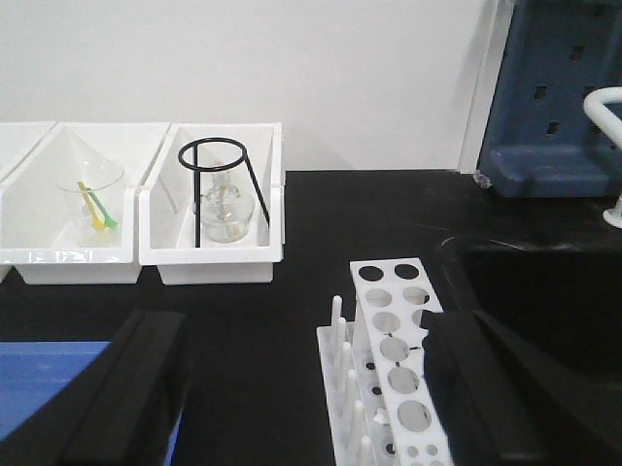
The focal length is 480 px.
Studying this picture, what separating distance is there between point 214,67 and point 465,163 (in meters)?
0.422

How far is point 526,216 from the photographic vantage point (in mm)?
695

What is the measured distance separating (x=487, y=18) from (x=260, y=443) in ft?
1.983

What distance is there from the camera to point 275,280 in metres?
0.582

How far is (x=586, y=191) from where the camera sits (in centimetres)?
70.3

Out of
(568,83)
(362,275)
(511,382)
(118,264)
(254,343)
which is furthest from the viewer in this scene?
(568,83)

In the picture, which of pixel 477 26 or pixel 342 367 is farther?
pixel 477 26

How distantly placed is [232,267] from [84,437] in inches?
19.29

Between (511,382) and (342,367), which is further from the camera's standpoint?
(342,367)

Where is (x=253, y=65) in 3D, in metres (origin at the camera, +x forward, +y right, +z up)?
(0.697, -0.085, 0.223)

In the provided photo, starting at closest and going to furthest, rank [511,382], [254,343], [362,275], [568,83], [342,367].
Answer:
[511,382] → [342,367] → [362,275] → [254,343] → [568,83]

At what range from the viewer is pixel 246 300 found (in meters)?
0.555

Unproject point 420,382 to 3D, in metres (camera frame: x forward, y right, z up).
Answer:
(0.355, 0.079, -0.121)

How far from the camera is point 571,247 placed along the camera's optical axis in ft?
2.118

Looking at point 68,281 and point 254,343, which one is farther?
point 68,281

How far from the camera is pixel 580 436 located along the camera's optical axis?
7.1 cm

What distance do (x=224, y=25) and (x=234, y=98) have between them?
10.5 centimetres

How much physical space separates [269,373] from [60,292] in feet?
0.900

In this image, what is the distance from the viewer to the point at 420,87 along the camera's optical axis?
2.378 ft

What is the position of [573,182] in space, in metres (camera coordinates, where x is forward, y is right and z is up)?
(0.693, 0.374, 0.053)

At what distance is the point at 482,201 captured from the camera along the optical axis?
725 millimetres

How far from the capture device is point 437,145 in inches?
30.80

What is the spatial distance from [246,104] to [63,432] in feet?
2.280
